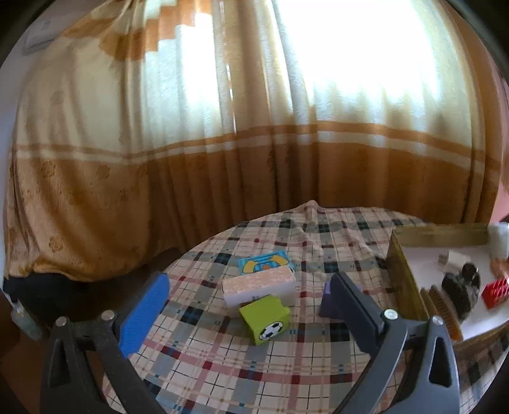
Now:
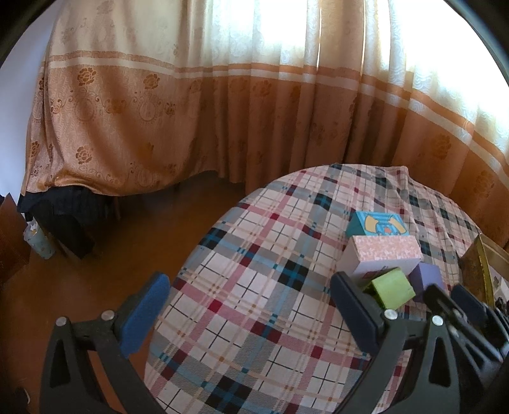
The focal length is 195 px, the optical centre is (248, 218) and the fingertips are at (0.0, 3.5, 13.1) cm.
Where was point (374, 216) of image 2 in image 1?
[255, 259]
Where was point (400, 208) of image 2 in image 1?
[303, 241]
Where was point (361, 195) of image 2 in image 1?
[261, 243]
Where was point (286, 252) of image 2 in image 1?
[187, 301]
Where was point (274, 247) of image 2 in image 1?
[179, 299]
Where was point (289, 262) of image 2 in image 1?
[189, 307]
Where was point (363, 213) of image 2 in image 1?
[245, 260]
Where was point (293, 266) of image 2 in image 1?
[192, 310]
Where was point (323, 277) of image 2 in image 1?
[215, 314]
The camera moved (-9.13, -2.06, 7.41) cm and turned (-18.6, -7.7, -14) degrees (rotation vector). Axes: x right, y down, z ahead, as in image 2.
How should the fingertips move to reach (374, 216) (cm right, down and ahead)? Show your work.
Same point in image 1: (255, 259)
Lens distortion: too large to triangulate
Depth: about 17.1 cm
Right of the camera: about 12.9 cm
Down from the camera: about -0.2 cm
Offset = (right, down, depth) - fingertips = (12.9, -0.2, 17.1) - (0.0, 3.5, 13.1) = (12.9, -3.7, 4.0) cm
Between the fingers? no
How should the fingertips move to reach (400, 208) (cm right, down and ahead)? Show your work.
Same point in image 1: (303, 241)
Lens distortion: too large to triangulate
Depth: about 22.0 cm
Right of the camera: about 22.1 cm
Down from the camera: about -1.4 cm
Offset = (right, down, depth) - fingertips = (22.1, -1.4, 22.0) - (0.0, 3.5, 13.1) = (22.1, -4.9, 8.9) cm
Between the fingers? no
